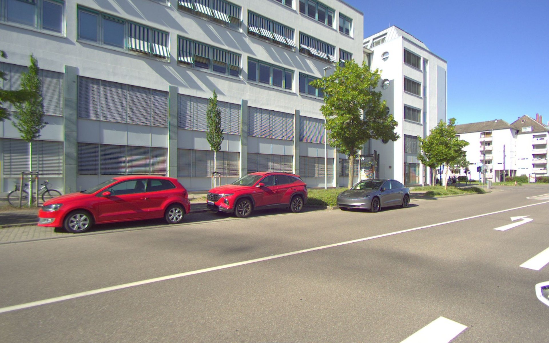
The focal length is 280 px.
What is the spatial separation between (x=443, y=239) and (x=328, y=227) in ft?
9.46

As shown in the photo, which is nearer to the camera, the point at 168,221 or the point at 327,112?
the point at 168,221

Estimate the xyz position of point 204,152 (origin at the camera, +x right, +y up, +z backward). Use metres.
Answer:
(-5.13, 1.43, -20.03)

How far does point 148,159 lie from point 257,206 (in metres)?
10.3

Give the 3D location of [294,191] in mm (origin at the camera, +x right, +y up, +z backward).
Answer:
(774, -717, -12017)

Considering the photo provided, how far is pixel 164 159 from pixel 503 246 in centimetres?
1747

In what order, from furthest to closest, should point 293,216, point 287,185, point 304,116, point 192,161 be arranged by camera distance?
point 304,116, point 192,161, point 287,185, point 293,216

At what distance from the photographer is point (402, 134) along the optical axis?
120 ft

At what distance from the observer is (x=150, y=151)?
17816mm

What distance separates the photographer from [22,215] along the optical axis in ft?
29.3

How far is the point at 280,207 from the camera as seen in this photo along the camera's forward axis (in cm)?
1304

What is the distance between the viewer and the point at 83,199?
7.38 metres

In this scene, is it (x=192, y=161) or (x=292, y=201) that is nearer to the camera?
(x=292, y=201)

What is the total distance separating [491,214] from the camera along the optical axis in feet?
36.6

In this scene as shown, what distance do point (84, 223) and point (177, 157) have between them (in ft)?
38.6

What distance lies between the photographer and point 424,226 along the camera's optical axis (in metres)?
8.36

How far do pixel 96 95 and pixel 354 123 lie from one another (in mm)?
15068

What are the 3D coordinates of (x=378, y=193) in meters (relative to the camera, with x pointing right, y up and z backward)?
(4.58, -0.88, -12.61)

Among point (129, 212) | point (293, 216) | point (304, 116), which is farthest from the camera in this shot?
point (304, 116)

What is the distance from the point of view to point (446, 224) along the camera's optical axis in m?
8.63

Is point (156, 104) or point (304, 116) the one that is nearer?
point (156, 104)

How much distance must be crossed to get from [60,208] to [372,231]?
8041mm

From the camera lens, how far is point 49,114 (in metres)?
14.7
